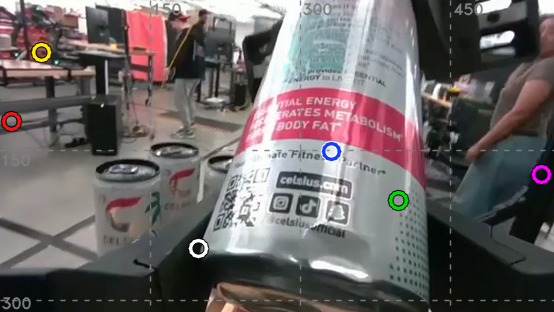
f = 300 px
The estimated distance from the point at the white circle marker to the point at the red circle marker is 396.2 centimetres.
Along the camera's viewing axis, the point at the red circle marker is 304.1 centimetres out.
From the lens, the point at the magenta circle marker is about 55.4 centimetres away.
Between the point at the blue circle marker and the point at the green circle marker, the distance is 1.9 centimetres.
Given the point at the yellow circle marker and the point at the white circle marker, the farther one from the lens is the point at the yellow circle marker.
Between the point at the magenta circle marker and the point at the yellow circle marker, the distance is 424.6 centimetres.
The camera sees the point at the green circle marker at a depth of 7.0 centimetres.
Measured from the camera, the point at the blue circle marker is 7.1 centimetres away.
